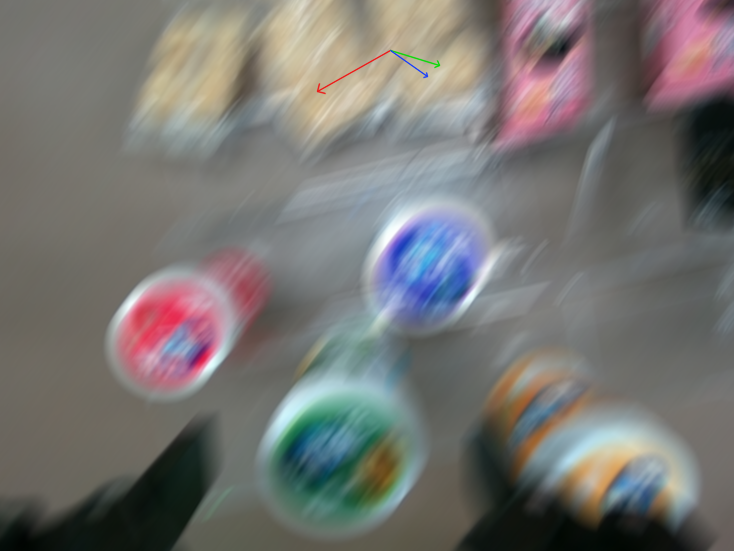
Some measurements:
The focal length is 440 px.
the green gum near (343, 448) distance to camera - 6in.
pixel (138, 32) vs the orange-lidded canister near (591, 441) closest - The orange-lidded canister near (591, 441).
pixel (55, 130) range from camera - 14in.
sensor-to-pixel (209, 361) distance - 9in.
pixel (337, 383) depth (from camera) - 6in.
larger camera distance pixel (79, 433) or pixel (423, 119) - Pixel (79, 433).
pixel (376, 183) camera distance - 14in.
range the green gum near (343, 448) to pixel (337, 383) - 1in.
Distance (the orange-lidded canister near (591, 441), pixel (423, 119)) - 10in.
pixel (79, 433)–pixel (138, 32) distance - 14in.
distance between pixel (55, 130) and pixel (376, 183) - 11in.
